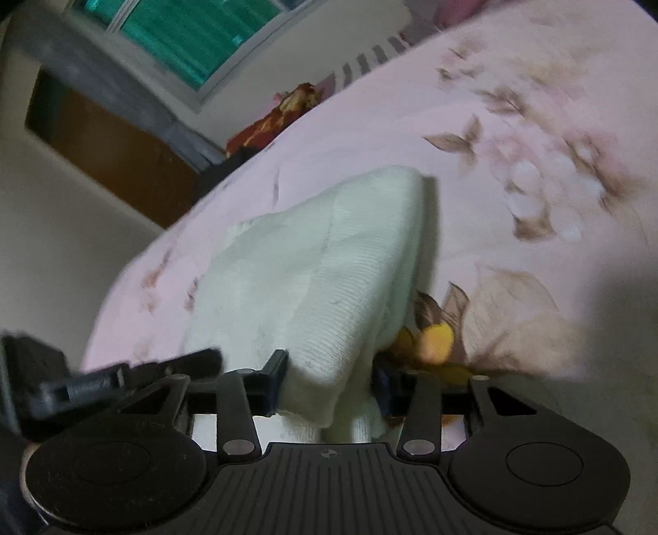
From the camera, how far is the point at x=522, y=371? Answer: Estimated at 0.109 meters.
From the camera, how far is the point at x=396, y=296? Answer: Estimated at 0.148 meters.
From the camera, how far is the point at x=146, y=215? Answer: Estimated at 2.435 meters.
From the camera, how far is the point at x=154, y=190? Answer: Estimated at 2.209 meters.
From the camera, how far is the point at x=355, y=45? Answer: Estimated at 1.339 meters.
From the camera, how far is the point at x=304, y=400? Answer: Estimated at 0.116 meters.
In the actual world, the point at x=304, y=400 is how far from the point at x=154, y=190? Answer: Approximately 2.705 meters.
